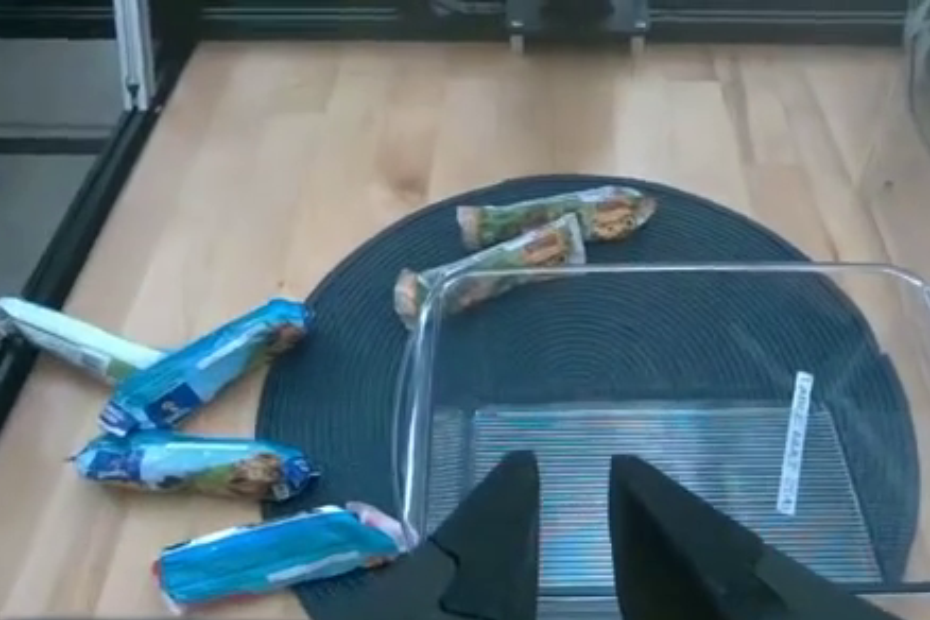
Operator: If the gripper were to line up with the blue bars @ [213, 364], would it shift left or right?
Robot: left
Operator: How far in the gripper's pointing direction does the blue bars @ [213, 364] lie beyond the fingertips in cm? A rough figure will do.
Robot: 27
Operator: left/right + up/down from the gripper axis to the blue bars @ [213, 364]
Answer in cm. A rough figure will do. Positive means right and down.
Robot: -18, 7
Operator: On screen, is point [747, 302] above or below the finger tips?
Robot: above
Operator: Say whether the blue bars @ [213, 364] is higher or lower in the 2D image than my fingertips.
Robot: higher
